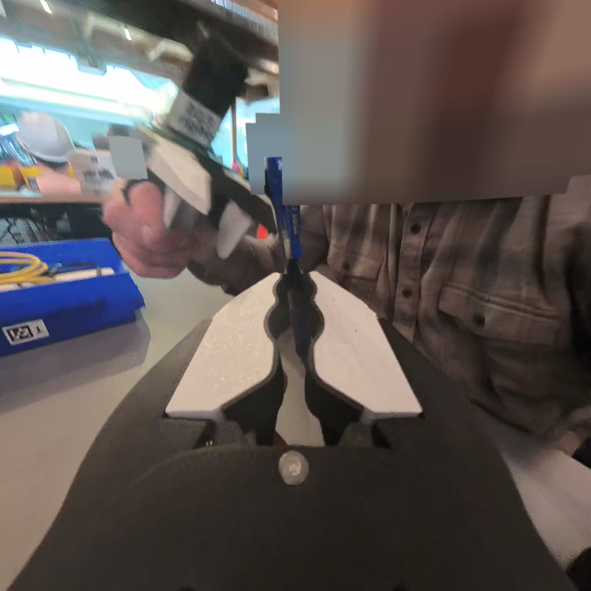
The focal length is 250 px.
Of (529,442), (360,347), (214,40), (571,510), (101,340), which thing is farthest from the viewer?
(101,340)

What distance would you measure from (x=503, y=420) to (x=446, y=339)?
0.130m

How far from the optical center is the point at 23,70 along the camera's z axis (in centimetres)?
429.6

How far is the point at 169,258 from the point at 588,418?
588 mm

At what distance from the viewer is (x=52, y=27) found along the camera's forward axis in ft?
13.878

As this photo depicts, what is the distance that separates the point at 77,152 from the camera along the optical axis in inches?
59.77

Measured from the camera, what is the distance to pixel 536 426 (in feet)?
1.018

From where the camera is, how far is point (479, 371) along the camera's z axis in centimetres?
32.3

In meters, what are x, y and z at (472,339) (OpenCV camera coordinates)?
(0.229, 0.058, 0.322)

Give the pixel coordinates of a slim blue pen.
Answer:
(277, 204)

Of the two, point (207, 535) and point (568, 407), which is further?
point (568, 407)

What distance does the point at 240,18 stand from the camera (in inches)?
125.35

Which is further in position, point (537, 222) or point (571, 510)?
point (571, 510)

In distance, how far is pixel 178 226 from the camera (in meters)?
0.210

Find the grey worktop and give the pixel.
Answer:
(80, 400)

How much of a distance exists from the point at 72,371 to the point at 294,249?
39.7 cm

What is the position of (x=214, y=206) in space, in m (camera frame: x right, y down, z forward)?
(-0.068, -0.075, 0.210)

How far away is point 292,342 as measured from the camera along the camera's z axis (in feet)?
1.435

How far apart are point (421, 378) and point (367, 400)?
0.019m
